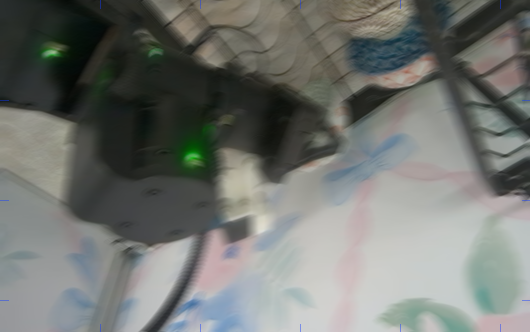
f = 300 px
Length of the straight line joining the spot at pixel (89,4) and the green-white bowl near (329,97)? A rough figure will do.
~236 mm

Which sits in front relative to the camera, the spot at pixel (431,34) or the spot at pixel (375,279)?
The spot at pixel (431,34)

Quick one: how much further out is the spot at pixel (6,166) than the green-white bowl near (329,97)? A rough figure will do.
~158 mm

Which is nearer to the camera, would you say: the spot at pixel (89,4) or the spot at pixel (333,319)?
The spot at pixel (89,4)

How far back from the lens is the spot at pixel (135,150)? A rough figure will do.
~150 mm

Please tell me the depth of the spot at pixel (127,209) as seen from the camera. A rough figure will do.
~156 mm

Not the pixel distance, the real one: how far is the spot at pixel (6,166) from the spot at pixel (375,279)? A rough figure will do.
~534 mm

